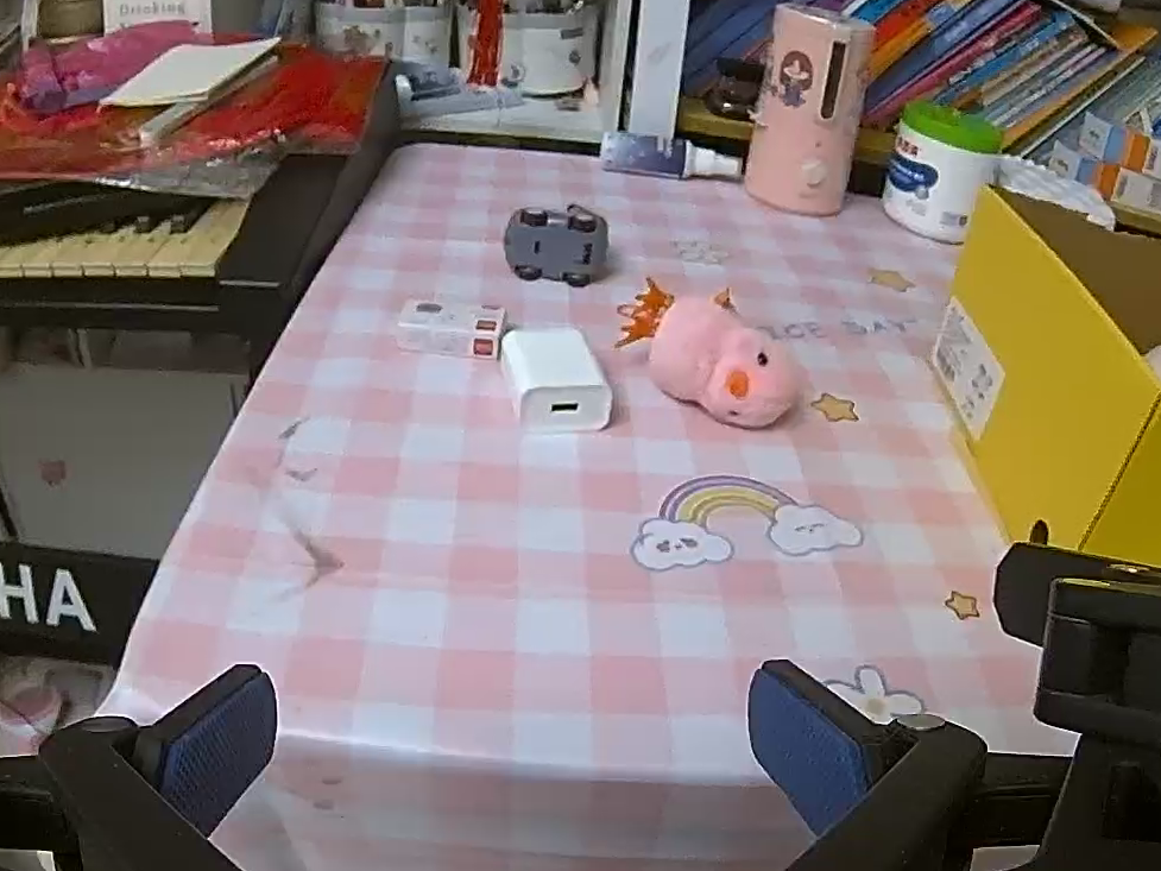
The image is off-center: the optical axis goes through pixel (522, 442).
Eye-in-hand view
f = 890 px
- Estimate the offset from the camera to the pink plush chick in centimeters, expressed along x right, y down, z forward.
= (9.5, -4.6, 40.5)
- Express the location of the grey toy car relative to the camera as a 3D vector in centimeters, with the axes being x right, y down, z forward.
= (2.4, -13.0, 51.6)
